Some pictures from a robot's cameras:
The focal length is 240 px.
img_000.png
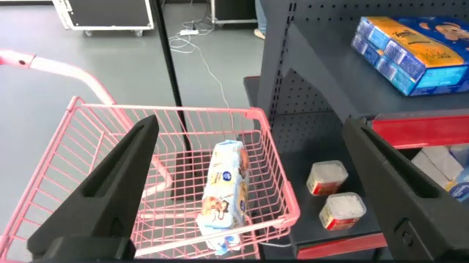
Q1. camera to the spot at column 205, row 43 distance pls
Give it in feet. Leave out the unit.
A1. 7.1

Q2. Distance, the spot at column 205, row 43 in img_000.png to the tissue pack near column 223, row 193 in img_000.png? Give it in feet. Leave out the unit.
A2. 6.4

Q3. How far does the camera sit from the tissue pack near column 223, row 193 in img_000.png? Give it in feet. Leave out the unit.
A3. 1.5

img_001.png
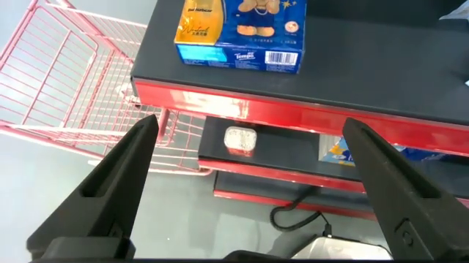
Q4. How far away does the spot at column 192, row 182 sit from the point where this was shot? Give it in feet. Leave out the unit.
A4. 4.2

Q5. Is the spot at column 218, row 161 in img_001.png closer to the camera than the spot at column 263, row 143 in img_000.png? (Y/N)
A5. N.

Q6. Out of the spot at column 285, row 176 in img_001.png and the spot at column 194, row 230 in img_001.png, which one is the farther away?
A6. spot at column 194, row 230 in img_001.png

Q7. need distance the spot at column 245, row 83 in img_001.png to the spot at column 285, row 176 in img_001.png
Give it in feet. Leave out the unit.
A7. 1.5

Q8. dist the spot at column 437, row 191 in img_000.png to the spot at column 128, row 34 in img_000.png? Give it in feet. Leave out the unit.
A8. 8.8

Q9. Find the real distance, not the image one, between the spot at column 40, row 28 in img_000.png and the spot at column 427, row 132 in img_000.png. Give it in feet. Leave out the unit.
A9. 10.1

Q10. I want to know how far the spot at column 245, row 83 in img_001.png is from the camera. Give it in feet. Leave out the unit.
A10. 1.1

